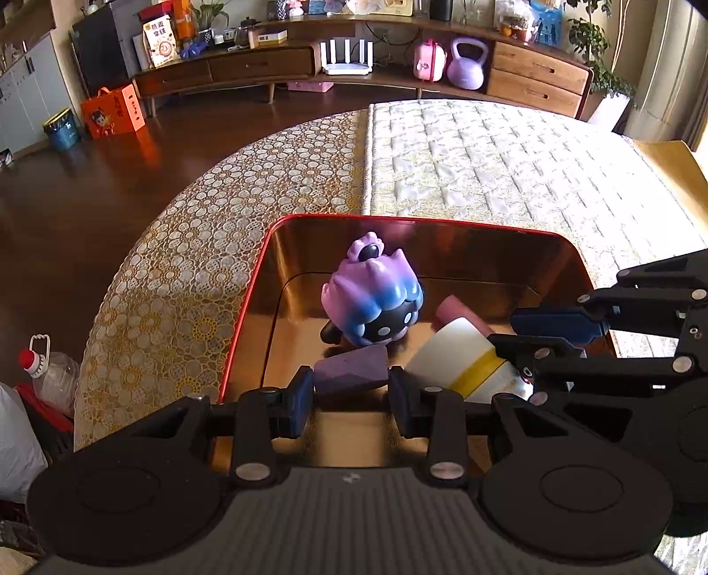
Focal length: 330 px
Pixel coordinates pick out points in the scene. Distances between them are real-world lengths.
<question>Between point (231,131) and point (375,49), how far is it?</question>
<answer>about 905 mm</answer>
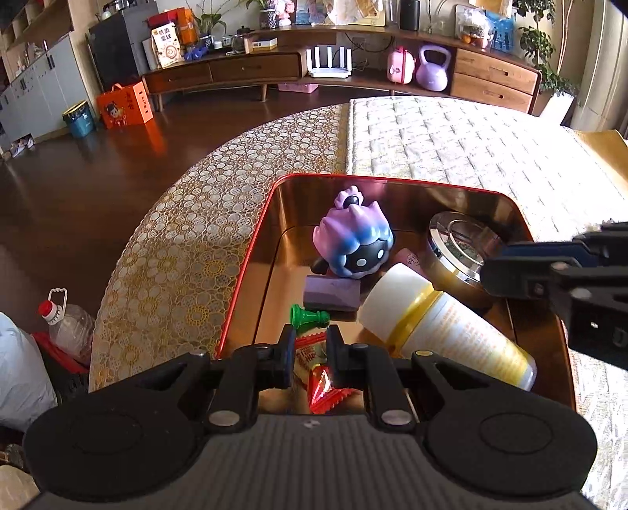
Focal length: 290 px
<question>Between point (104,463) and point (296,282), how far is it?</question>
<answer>about 189 mm</answer>
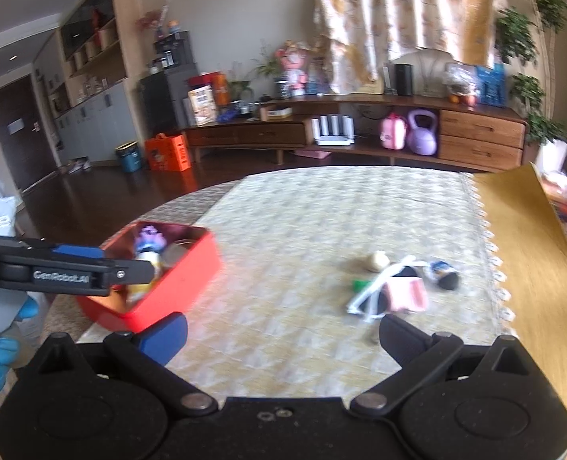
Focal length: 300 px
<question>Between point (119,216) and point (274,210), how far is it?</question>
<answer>about 1810 mm</answer>
